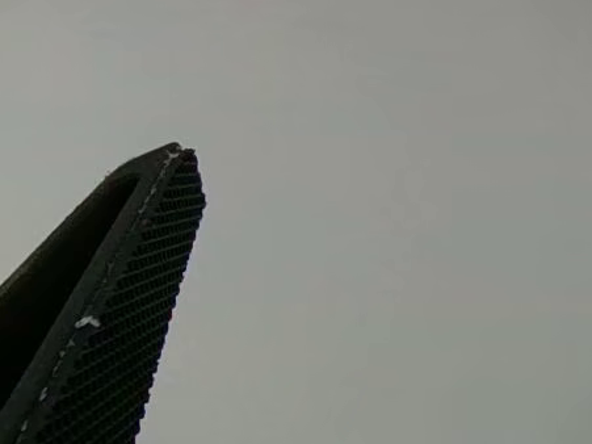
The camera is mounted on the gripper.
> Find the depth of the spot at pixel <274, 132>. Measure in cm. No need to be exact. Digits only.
37
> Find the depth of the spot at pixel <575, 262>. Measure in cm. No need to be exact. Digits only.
30
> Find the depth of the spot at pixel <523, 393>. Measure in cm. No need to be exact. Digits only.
26
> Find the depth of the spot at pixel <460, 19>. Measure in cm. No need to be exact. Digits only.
44
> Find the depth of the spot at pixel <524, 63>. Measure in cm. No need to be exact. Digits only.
40
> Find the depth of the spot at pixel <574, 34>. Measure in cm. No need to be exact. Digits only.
42
